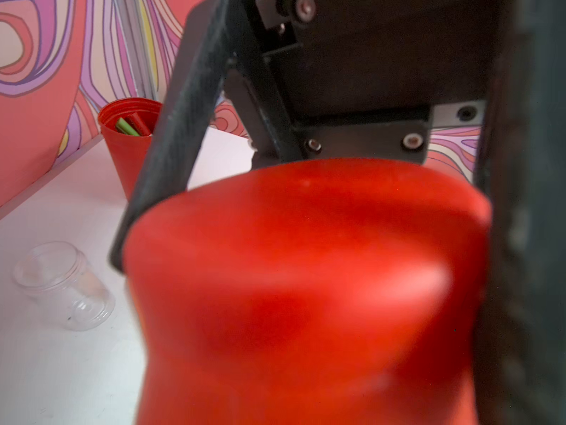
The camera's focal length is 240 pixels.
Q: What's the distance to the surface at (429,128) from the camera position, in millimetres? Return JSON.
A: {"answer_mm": 85}
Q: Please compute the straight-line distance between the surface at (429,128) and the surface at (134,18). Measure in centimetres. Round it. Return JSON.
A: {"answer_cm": 75}
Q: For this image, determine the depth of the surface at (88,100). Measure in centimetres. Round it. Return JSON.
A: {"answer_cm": 54}
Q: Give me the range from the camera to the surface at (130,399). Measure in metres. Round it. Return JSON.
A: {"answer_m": 0.30}
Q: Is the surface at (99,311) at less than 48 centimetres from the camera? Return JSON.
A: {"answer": true}
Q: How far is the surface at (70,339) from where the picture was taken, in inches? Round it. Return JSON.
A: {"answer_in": 13}
